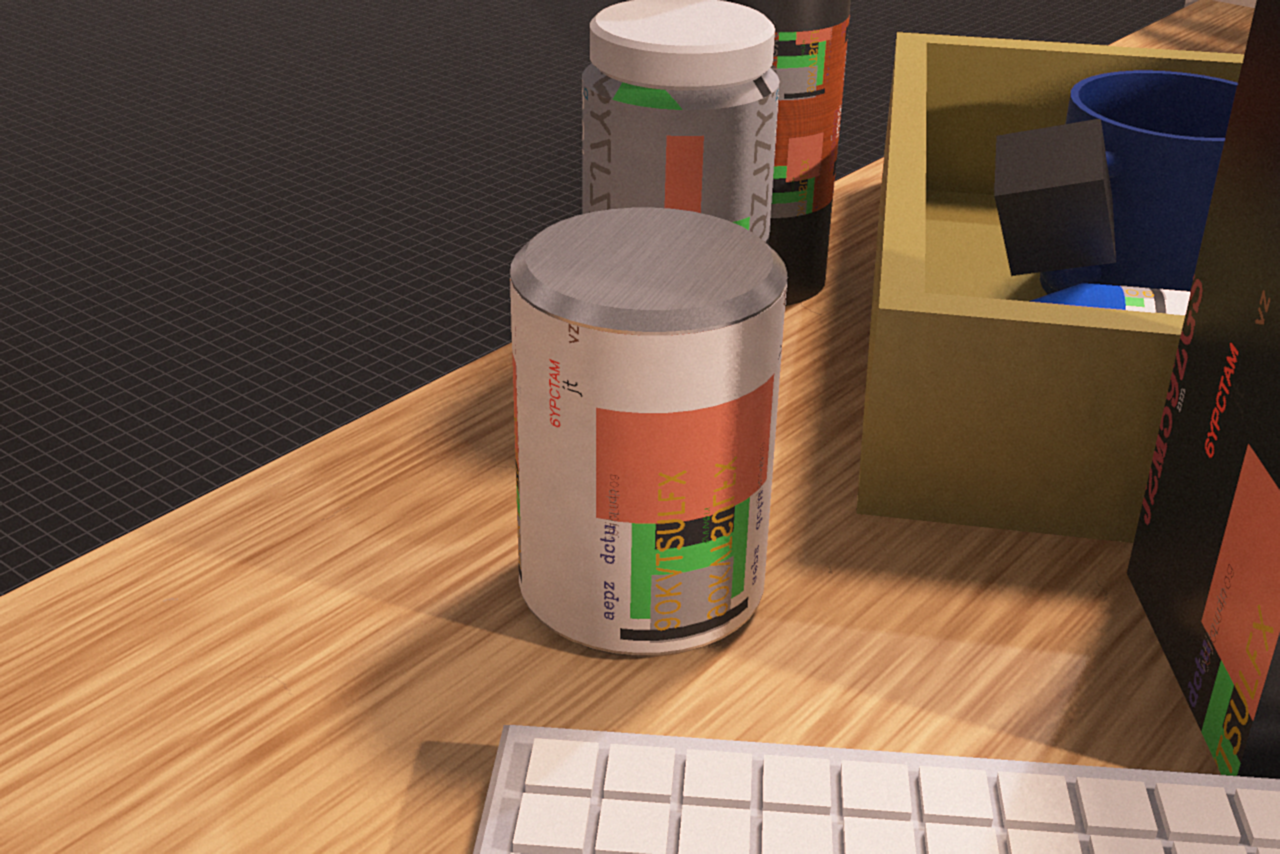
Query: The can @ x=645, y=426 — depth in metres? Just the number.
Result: 0.384
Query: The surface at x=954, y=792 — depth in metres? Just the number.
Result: 0.360
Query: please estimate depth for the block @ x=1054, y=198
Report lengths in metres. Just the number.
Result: 0.519
